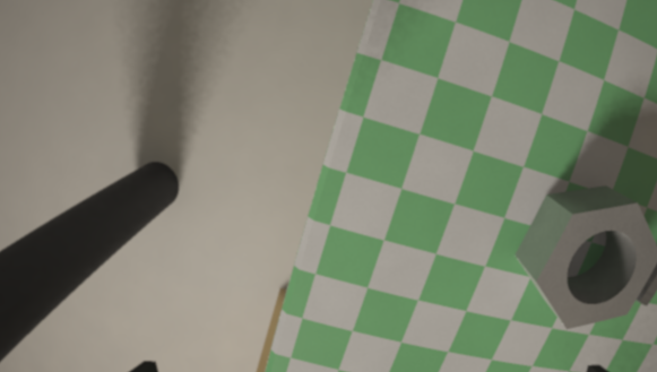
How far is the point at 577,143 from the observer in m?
0.136

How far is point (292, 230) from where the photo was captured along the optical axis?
2.919ft

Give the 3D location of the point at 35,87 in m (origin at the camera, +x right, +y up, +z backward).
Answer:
(-0.600, 0.188, -0.842)

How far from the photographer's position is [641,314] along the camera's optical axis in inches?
5.98

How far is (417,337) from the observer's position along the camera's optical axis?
0.513 ft

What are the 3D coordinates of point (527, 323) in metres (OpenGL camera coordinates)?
(0.069, -0.049, -0.154)

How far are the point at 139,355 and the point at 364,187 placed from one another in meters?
1.029

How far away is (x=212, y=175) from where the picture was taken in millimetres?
870

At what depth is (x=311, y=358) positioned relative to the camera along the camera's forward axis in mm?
160

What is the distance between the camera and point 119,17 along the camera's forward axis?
31.49 inches

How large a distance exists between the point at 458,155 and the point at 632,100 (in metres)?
0.062

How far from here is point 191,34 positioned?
31.63 inches
